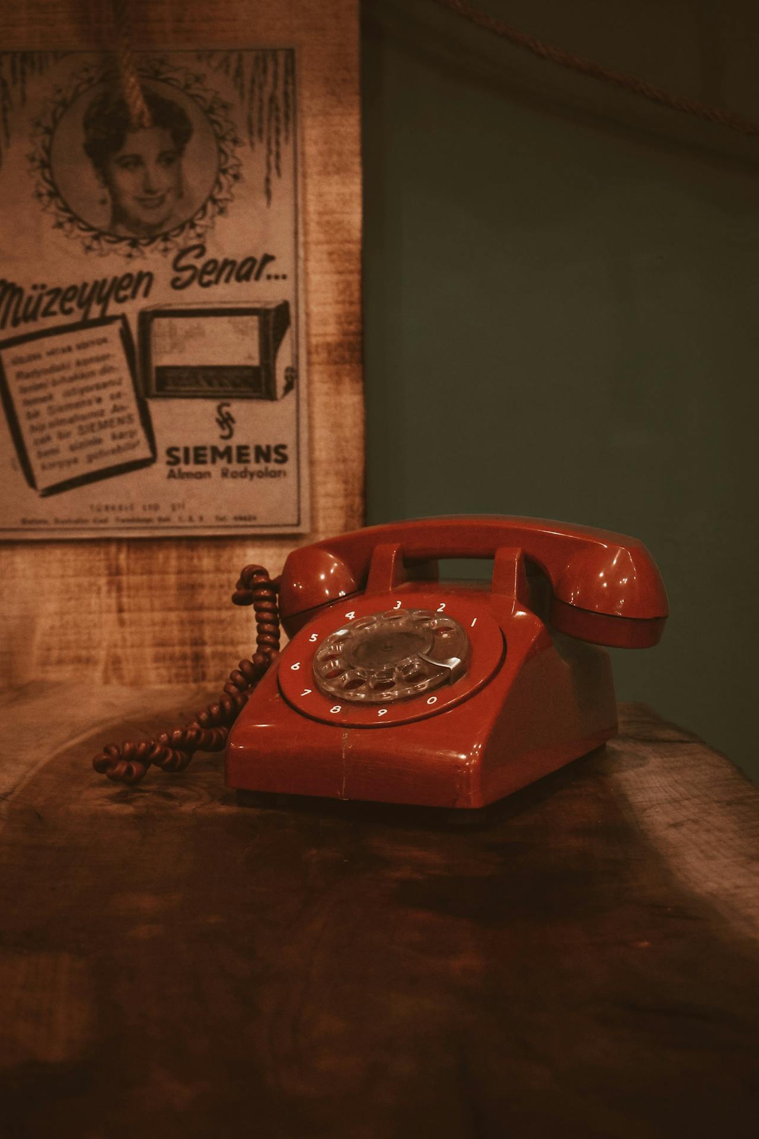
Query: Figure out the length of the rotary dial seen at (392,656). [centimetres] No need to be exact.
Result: around 8 cm
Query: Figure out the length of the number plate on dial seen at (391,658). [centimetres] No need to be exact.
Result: around 11 cm
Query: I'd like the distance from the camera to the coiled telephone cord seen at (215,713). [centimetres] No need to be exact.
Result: around 71 cm
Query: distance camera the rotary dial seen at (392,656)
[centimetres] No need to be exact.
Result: around 67 cm
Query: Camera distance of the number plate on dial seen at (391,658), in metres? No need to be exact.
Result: around 0.67 m
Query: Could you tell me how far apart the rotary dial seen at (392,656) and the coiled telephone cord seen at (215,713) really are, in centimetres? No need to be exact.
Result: around 10 cm
